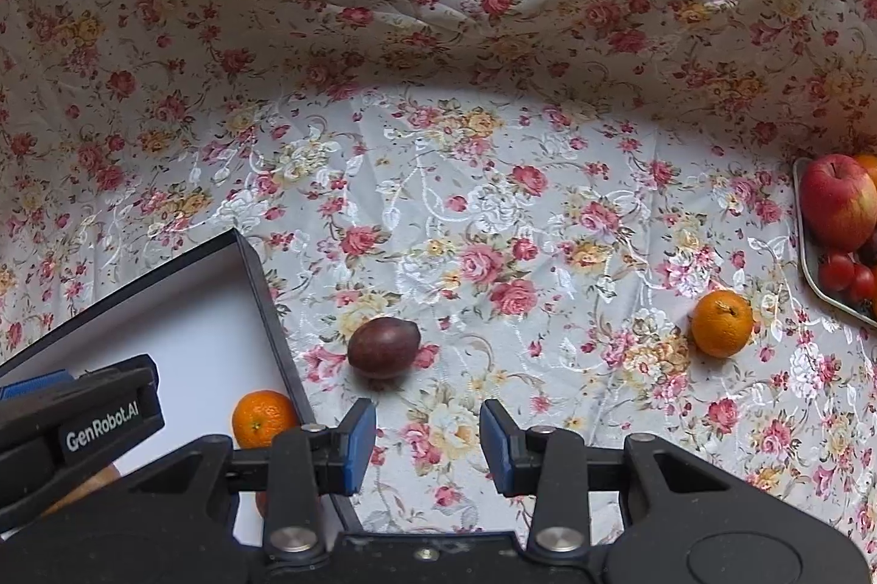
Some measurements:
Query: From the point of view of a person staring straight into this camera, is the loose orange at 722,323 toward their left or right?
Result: Left
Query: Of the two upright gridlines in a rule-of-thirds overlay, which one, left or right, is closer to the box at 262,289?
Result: Left
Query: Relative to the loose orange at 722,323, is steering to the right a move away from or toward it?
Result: Toward
